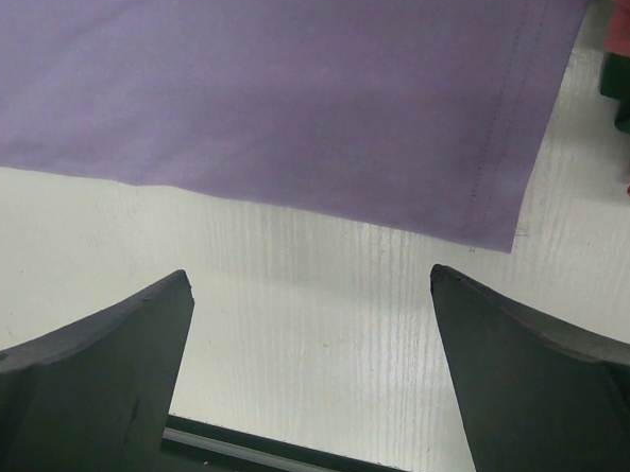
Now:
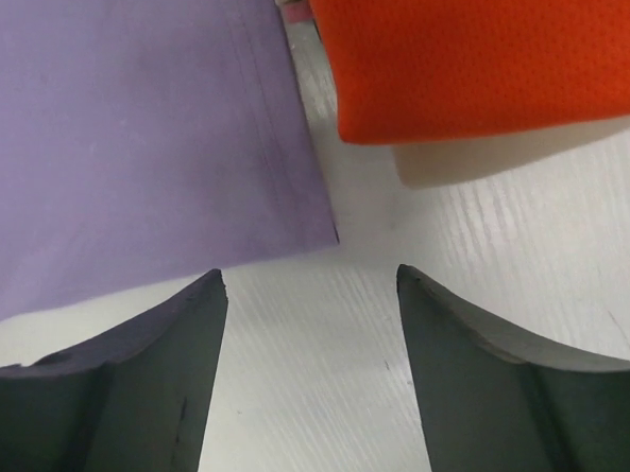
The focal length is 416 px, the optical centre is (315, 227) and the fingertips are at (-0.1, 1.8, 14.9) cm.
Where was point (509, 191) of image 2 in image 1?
out of view
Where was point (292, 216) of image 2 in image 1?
[480, 212]
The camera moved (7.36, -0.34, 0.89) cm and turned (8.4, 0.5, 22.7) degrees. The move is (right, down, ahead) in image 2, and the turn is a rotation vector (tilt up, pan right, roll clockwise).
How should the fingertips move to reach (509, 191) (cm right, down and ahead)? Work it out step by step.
Match in image 1: out of view, so can't triangulate
Estimated depth ≈ 15.2 cm
Right of the camera = (x - centre x) · depth / focal length = (509 - 315) · 15.2 / 416 = 7.1 cm
Down from the camera = (y - centre y) · depth / focal length = (191 - 227) · 15.2 / 416 = -1.3 cm
Offset = (right, down, depth) - fingertips = (7.1, -1.3, 15.2) - (-0.1, 1.8, 14.9) = (7.2, -3.1, 0.3) cm
Would the fingertips close on that exact spot? no
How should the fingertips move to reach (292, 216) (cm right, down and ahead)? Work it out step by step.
Match in image 1: (480, 212)
Lens distortion: small
Corrected for the turn = (480, 212) rotated by (-8.4, -0.5, -22.7) degrees = (468, 210)
Disparity in x = 468 - 292 = 176 px
Pixels from centre = 468 - 315 = 153 px
Depth = (focal length · move right - pixels from centre · move ahead) / disparity = (416 · 7.36 - 153 · 0.89) / 176 = (3061.76 - 136.17) / 176 = 2925.59 / 176 = 16.6 cm
Right of the camera = (x - centre x) · depth / focal length = (292 - 315) · 16.6 / 416 = -0.9 cm
Down from the camera = (y - centre y) · depth / focal length = (216 - 227) · 16.6 / 416 = -0.4 cm
Offset = (right, down, depth) - fingertips = (-0.9, -0.4, 16.6) - (-0.1, 1.8, 14.9) = (-0.8, -2.2, 1.7) cm
Would the fingertips close on that exact spot? no
